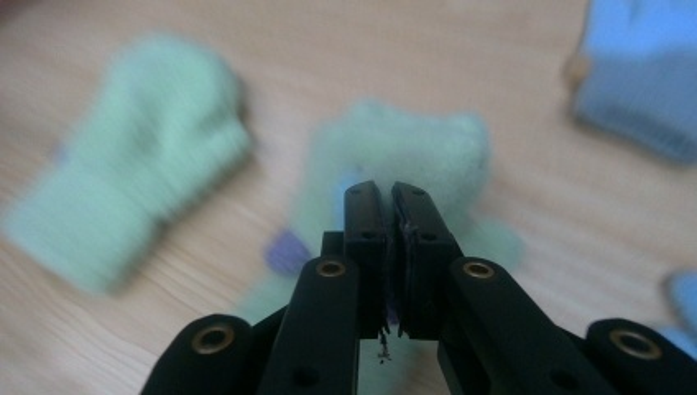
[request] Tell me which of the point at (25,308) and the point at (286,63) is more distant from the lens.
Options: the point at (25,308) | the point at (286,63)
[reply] the point at (286,63)
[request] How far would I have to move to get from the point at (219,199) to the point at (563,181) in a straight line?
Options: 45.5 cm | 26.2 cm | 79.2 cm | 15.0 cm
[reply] 15.0 cm
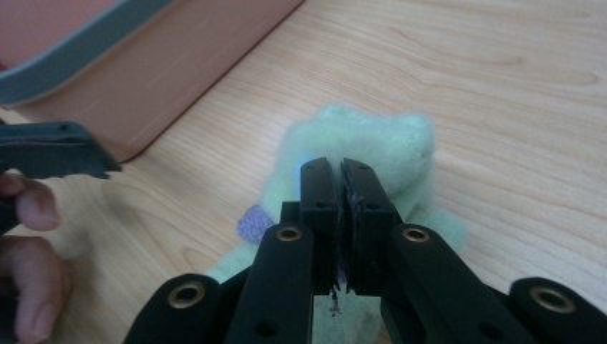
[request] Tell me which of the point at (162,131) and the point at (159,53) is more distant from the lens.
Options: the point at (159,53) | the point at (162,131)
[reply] the point at (162,131)
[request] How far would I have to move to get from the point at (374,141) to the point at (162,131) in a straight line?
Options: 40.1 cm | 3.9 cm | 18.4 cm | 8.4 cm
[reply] 18.4 cm
